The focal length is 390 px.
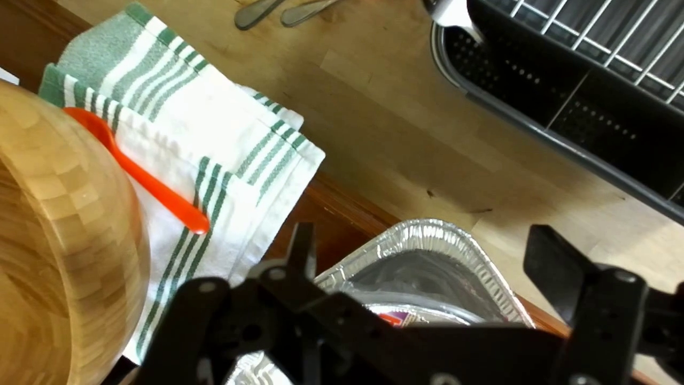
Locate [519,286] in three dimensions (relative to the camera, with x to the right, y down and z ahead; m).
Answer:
(0.210, 0.111, 0.472)

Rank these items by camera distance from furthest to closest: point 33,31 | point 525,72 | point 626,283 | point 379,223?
point 33,31 > point 525,72 > point 379,223 > point 626,283

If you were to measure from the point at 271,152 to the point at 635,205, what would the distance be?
1.250 ft

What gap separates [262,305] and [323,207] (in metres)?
0.223

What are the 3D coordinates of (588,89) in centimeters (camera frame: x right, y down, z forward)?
(21.7, -9.3, 35.0)

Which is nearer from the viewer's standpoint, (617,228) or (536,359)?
(536,359)

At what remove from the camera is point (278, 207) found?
1.096ft

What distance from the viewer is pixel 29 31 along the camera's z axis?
39.3 centimetres

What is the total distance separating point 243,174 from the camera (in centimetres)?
32.8

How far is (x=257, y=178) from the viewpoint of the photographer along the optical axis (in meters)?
0.329

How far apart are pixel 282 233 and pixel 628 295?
0.918 ft

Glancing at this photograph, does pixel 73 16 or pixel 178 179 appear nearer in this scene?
pixel 178 179

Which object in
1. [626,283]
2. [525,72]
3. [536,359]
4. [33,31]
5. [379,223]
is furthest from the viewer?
[33,31]

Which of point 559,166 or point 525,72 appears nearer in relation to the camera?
point 525,72

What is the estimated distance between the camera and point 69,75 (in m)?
0.340

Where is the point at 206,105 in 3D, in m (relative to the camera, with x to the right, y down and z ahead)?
(-0.120, -0.076, 0.339)

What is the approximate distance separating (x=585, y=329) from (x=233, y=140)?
0.974 ft

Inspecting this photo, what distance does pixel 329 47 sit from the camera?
45.1 centimetres

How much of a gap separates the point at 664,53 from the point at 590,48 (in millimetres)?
57

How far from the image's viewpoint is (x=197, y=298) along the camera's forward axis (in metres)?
0.102

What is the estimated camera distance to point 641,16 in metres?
0.333

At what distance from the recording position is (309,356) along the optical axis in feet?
0.318

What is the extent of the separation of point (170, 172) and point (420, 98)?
0.892 ft
